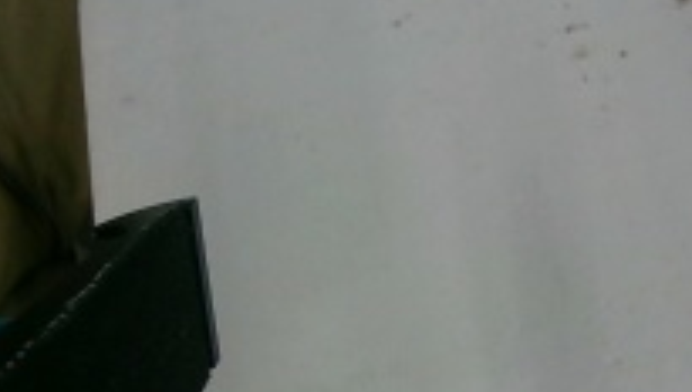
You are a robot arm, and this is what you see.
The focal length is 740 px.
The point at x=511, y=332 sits 238 millimeters from the camera.
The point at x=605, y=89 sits 249 millimeters from the camera.
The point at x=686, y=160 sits 236 millimeters from the camera.
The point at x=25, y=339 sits 71 millimeters from the camera.
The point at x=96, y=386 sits 79 millimeters from the camera.
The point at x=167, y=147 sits 281 millimeters from the camera.
